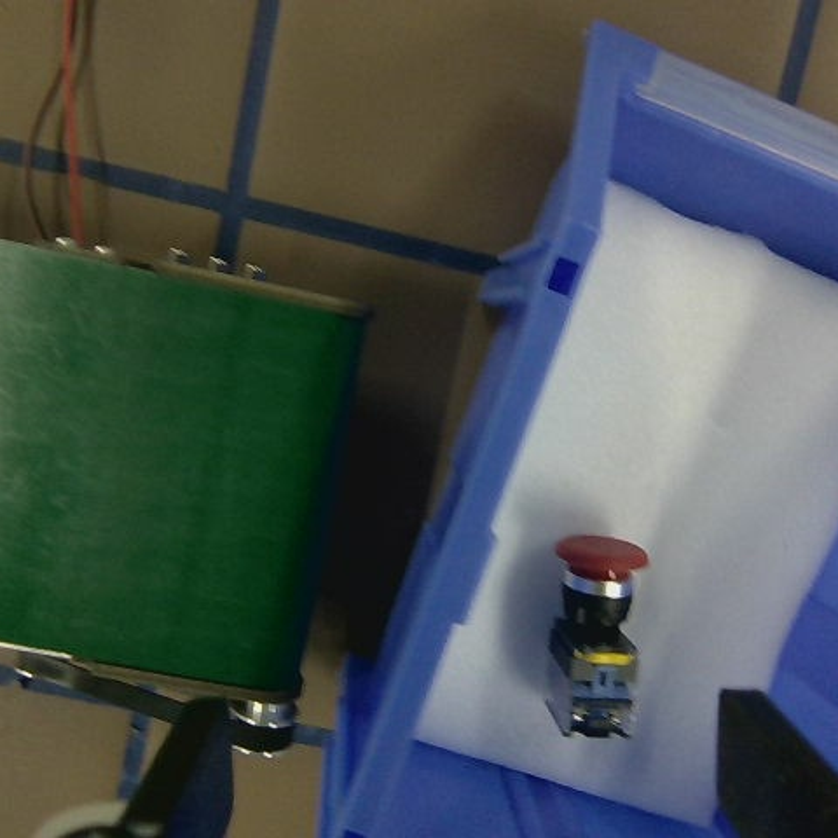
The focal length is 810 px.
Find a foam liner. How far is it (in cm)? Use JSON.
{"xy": [713, 409], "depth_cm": 35.9}
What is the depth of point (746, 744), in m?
0.133
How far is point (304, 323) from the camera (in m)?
0.301
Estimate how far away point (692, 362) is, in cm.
35.6
